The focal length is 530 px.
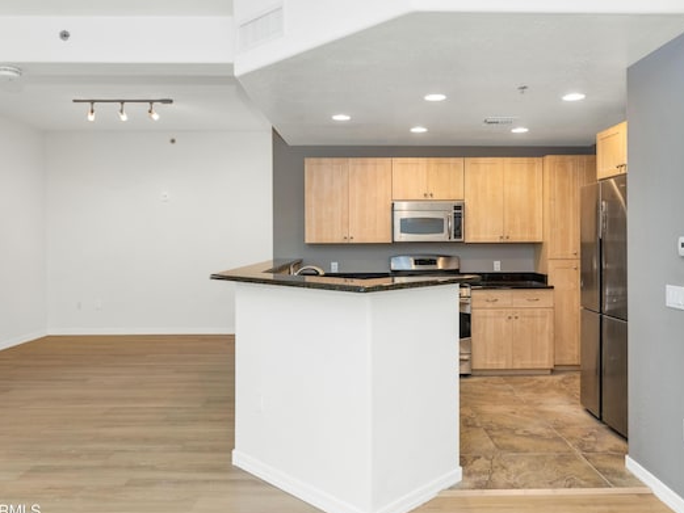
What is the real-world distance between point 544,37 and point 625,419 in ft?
8.33

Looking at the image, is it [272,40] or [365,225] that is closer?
[272,40]

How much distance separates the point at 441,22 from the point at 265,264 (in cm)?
254

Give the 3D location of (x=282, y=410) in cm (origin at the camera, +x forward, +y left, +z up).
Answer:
(292, 32, -85)

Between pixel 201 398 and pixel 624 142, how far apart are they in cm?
392

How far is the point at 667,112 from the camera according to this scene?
2.65 m

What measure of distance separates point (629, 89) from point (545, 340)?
117 inches

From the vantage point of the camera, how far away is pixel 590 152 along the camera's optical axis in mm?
5848

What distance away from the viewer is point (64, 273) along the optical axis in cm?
767

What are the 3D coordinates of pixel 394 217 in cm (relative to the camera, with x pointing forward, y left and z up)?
(578, -58, 43)

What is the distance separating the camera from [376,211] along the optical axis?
5.82m

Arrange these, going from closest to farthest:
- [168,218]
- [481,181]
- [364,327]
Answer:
[364,327] → [481,181] → [168,218]

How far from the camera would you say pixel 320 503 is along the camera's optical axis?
8.83ft

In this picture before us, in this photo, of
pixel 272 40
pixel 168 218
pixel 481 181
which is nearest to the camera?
pixel 272 40

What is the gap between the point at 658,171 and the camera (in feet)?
8.94

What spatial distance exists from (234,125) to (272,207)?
4.18 feet

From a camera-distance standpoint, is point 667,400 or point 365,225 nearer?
point 667,400

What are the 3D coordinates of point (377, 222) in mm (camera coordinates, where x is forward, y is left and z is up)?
(5828, -396, 378)

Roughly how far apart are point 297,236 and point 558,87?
3.54 metres

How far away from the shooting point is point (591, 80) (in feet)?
11.1

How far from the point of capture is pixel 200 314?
25.0ft

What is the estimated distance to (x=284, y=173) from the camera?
6285 mm
